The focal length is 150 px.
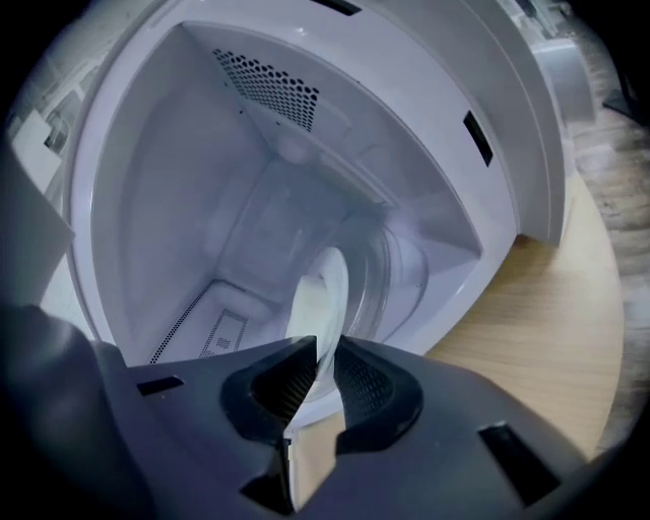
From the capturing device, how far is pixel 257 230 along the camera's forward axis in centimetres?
28.1

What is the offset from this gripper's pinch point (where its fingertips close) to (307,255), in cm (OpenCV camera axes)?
(-3.1, -6.4, 20.3)

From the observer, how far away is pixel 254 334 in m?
0.270

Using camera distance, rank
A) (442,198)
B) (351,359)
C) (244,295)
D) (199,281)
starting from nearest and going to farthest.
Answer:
(442,198)
(351,359)
(199,281)
(244,295)

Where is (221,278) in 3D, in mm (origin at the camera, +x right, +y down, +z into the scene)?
(-230, 40, 301)

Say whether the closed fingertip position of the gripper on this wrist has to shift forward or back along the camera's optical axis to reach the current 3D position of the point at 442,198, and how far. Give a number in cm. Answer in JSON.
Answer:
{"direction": "back", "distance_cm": 4.9}

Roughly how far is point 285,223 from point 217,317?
0.220 m

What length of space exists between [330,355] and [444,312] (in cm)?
8.0

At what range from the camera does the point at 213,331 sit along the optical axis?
0.709 feet

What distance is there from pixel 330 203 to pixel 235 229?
187 mm

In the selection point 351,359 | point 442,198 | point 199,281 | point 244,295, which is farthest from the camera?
point 244,295

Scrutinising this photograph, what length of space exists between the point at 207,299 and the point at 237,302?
0.208 feet

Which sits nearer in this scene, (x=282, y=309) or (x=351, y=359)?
(x=351, y=359)

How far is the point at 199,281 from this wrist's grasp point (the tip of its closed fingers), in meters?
0.264

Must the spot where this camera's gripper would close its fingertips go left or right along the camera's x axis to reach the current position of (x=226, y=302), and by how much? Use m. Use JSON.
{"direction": "left", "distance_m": 0.198}

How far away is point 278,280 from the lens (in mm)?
335

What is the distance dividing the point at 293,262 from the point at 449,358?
0.294 metres

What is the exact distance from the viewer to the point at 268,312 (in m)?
0.329

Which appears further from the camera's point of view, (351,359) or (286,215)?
(286,215)

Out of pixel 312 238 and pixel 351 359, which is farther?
pixel 312 238

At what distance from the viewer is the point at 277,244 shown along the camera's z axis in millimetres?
301

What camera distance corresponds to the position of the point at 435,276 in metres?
0.088

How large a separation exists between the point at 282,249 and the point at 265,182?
13.3 centimetres

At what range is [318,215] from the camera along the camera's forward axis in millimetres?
284

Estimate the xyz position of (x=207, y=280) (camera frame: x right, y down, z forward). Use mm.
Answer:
(-238, 40, 264)

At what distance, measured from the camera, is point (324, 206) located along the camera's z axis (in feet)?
0.901

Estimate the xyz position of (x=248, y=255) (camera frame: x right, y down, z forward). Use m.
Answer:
(-0.162, -0.011, 0.300)
